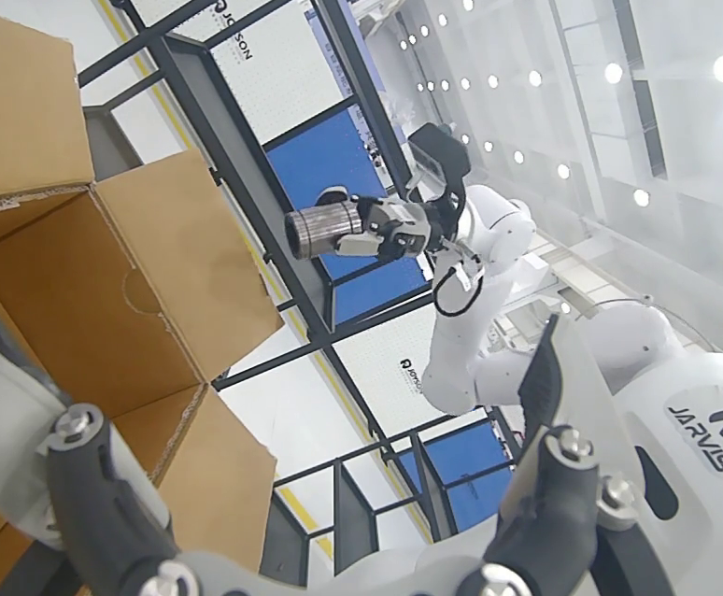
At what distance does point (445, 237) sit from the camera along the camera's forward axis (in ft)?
1.774

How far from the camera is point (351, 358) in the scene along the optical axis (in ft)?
11.582

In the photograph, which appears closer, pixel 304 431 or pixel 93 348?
pixel 93 348

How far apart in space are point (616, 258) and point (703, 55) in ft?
8.389

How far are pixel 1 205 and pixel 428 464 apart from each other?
1.760 m

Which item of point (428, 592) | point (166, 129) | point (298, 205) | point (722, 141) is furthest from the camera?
point (722, 141)

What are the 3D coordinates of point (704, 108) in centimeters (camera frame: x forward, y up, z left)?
(460.2, 192.5, -349.9)

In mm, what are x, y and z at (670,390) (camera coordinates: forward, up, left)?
(412, -83, -278)

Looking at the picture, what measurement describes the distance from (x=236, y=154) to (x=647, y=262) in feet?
20.607

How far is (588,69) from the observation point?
5343 mm

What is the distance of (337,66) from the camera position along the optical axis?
9.138ft

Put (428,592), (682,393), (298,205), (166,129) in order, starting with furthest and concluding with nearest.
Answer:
(298,205)
(166,129)
(682,393)
(428,592)

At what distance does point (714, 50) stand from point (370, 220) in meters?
5.474

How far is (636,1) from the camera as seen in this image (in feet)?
15.006

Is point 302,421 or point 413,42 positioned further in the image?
point 413,42

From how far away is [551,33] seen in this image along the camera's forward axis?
212.88 inches

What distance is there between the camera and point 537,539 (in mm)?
71

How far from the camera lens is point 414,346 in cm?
349.9

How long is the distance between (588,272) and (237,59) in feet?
17.429

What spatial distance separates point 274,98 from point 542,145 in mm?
4900

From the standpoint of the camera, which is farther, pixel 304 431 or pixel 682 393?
pixel 304 431

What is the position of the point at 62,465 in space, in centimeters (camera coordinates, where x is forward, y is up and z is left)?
(7.4, -3.0, 5.3)

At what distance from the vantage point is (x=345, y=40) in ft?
2.820
